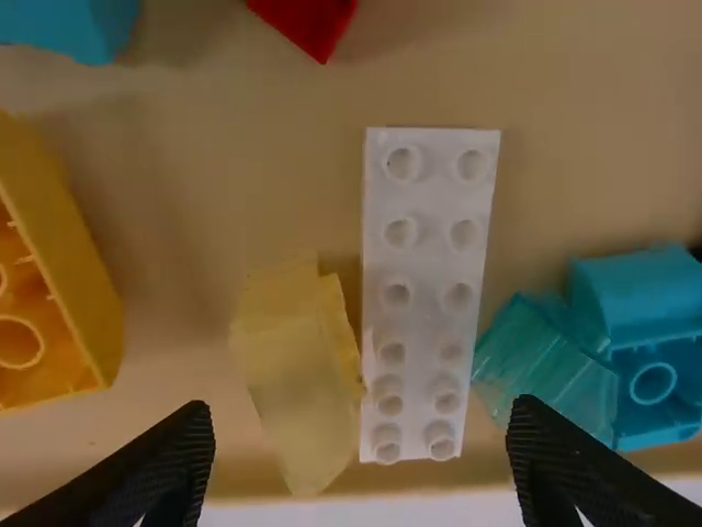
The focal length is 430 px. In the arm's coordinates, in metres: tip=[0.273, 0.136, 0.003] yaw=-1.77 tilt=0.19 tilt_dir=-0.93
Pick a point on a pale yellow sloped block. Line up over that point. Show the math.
Pale yellow sloped block: at (295, 380)
Going straight down, the gripper lands at: (350, 363)
Error right in the image ~ -0.014 m
Error up in the image ~ 0.014 m (as if seen from straight overhead; perspective puts the point's pixel below the landing spot)
Image right, in the arm's axes = (cos(yaw), sin(yaw)) = (cos(-1.77), sin(-1.77)) = (-0.198, -0.980)
Image up, in the arm's axes = (-sin(yaw), cos(yaw)) = (0.980, -0.198)
Move = error right * image right + error up * image up = -0.014 * (-0.198, -0.980) + 0.014 * (0.980, -0.198) = (0.016, 0.011) m
New position = tip + move = (0.273, 0.136) + (0.016, 0.011) = (0.289, 0.147) m
Length of the move = sqrt(0.016**2 + 0.011**2) = 0.019 m
Already lined up (within 0.02 m)? 0.019 < 0.02, so yes
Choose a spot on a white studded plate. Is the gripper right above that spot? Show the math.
White studded plate: at (421, 286)
Going straight down, the gripper lands at: (350, 363)
Error right in the image ~ 0.019 m
Error up in the image ~ 0.022 m
Image right, in the arm's axes = (cos(yaw), sin(yaw)) = (cos(-1.77), sin(-1.77)) = (-0.198, -0.980)
Image up, in the arm's axes = (-sin(yaw), cos(yaw)) = (0.980, -0.198)
Move = error right * image right + error up * image up = 0.019 * (-0.198, -0.980) + 0.022 * (0.980, -0.198) = (0.018, -0.023) m
New position = tip + move = (0.273, 0.136) + (0.018, -0.023) = (0.291, 0.113) m
Length of the move = sqrt(0.018**2 + (-0.023)**2) = 0.029 m
Lined up (within 0.02 m)? 0.029 >= 0.02, so no
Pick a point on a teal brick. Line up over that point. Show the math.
Teal brick: at (643, 291)
Going straight down, the gripper lands at: (350, 363)
Error right in the image ~ 0.077 m
Error up in the image ~ 0.021 m
Image right, in the arm's axes = (cos(yaw), sin(yaw)) = (cos(-1.77), sin(-1.77)) = (-0.198, -0.980)
Image up, in the arm's axes = (-sin(yaw), cos(yaw)) = (0.980, -0.198)
Move = error right * image right + error up * image up = 0.077 * (-0.198, -0.980) + 0.021 * (0.980, -0.198) = (0.005, -0.080) m
New position = tip + move = (0.273, 0.136) + (0.005, -0.080) = (0.278, 0.056) m
Length of the move = sqrt(0.005**2 + (-0.080)**2) = 0.080 m
Already lined up (within 0.02 m)? 0.080 >= 0.02, so no
